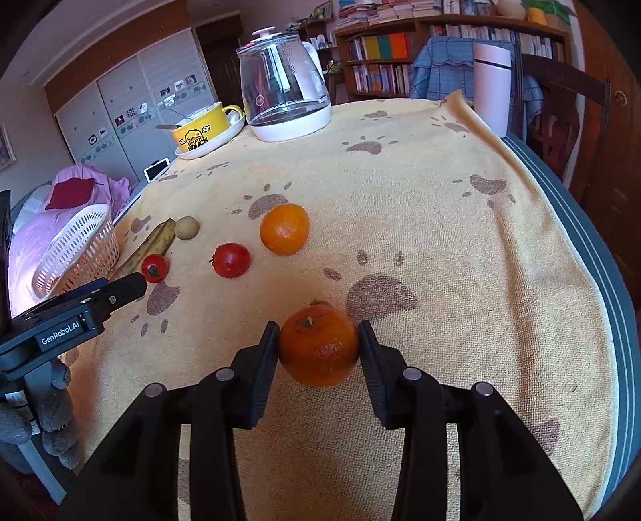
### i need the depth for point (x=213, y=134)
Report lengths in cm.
approx. 43.3 cm

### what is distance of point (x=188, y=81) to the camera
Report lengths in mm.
approx. 2369 mm

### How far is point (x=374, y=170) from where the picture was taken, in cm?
approx. 25.1 cm

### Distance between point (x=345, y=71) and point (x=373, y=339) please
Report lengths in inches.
approx. 81.7 in

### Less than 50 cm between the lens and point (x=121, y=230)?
yes

